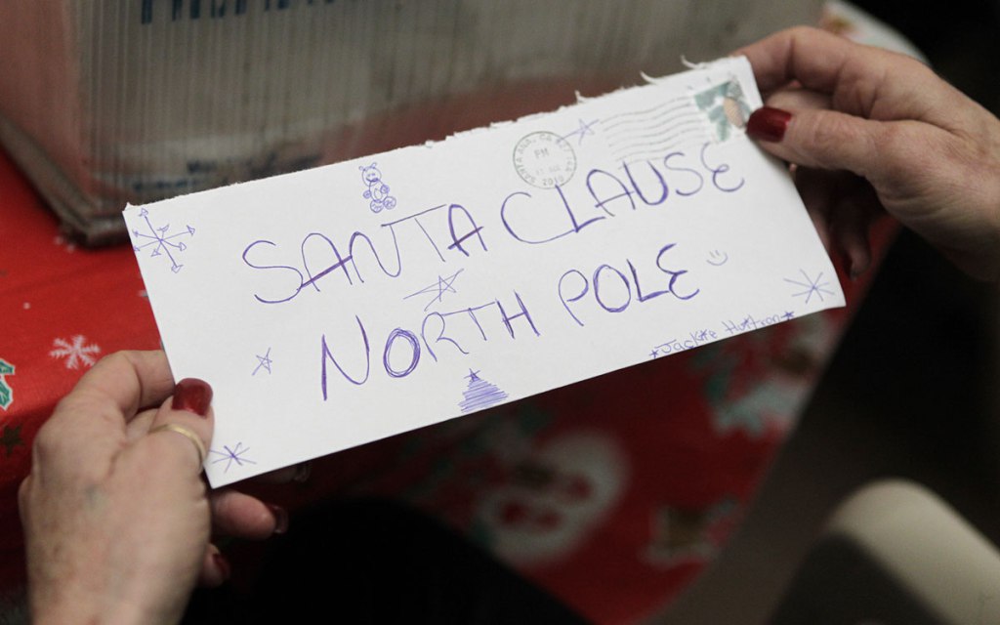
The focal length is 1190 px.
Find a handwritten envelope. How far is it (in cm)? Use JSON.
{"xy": [475, 269], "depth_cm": 43.6}
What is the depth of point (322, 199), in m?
0.429
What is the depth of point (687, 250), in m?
0.462
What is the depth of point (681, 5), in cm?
53.0
